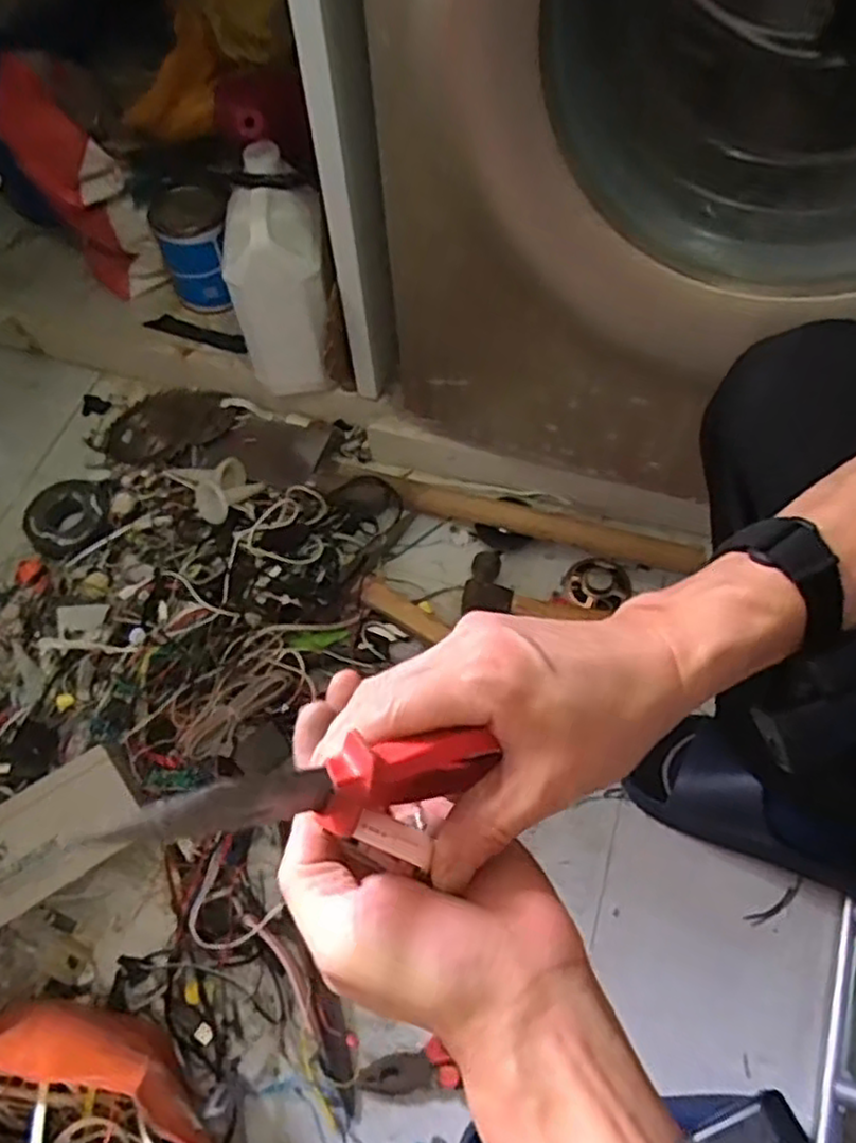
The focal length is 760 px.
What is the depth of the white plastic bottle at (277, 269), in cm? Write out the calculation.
Endpoints: (263, 141), (288, 395)
True size ~ 28.0 cm
Apparent size = sqrt((288 - 263)**2 + (395 - 141)**2) = 255 px
Depth = focal length * true size / apparent size = 760 * 28.0 / 255 = 83.5 cm
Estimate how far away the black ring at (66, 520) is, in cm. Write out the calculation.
Endpoints: (22, 522), (110, 522)
True size ~ 10.6 cm
Apparent size = 110 - 22 = 88 px
Depth = focal length * true size / apparent size = 760 * 10.6 / 88 = 91.5 cm
